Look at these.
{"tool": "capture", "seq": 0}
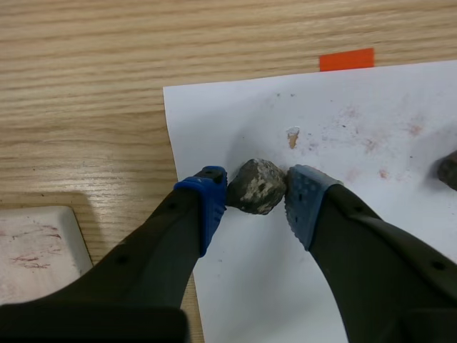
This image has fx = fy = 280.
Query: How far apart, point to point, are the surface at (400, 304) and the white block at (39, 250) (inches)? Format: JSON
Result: {"value_in": 5.7}
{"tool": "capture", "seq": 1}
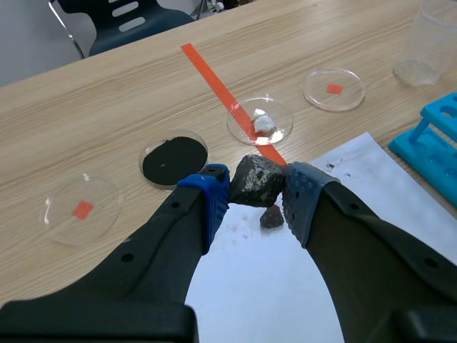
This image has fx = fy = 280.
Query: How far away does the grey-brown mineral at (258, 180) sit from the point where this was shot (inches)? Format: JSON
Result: {"value_in": 5.7}
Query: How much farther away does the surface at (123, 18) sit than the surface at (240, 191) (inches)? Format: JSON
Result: {"value_in": 36.5}
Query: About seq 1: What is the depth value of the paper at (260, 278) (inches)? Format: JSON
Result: {"value_in": 11.0}
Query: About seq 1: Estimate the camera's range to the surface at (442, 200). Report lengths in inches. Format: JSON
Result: {"value_in": 12.3}
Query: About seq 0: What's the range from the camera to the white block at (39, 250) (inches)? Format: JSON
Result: {"value_in": 5.1}
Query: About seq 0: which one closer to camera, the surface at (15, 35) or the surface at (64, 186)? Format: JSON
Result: {"value": "surface at (15, 35)"}
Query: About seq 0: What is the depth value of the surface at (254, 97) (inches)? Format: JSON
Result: {"value_in": 4.4}
